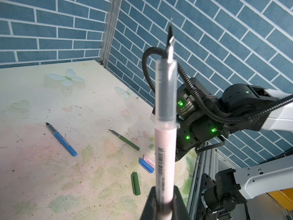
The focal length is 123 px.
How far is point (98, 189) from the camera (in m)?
0.31
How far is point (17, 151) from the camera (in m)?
0.28
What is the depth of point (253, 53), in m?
0.46
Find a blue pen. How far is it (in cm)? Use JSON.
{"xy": [61, 140], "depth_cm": 33.1}
